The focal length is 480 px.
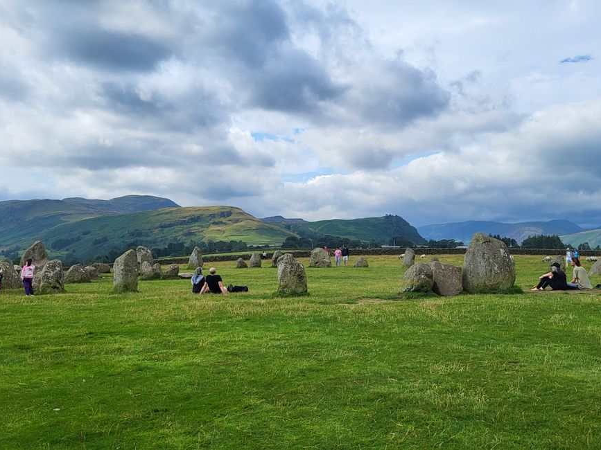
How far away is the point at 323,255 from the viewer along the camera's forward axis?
155 ft

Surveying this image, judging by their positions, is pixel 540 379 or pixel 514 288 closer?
pixel 540 379

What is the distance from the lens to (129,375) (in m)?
9.11

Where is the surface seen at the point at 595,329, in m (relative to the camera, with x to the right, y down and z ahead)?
(7.71, 2.74, 12.12)

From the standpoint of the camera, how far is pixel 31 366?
9923 mm

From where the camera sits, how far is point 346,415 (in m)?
6.90

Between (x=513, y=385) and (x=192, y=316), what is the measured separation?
33.1 feet

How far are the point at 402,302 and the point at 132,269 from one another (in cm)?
1358

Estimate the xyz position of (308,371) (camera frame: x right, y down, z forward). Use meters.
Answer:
(0.15, 2.75, 9.01)

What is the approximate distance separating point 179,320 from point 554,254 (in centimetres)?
5651

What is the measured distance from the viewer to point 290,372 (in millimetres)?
8958

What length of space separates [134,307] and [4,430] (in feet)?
36.8

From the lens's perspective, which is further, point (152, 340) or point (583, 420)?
point (152, 340)

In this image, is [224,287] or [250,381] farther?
[224,287]

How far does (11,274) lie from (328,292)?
19.6 meters

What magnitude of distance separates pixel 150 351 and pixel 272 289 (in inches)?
542

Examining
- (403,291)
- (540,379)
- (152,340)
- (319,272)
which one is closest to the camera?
(540,379)

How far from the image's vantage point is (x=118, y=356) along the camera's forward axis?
34.3 feet

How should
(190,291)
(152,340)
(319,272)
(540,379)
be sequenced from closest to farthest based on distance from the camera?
(540,379) → (152,340) → (190,291) → (319,272)

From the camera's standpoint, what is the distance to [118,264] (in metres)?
24.1

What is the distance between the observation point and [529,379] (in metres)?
8.16

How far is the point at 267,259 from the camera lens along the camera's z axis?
6662 cm

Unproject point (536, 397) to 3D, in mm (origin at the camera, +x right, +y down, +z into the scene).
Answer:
(3703, 2724, 7338)
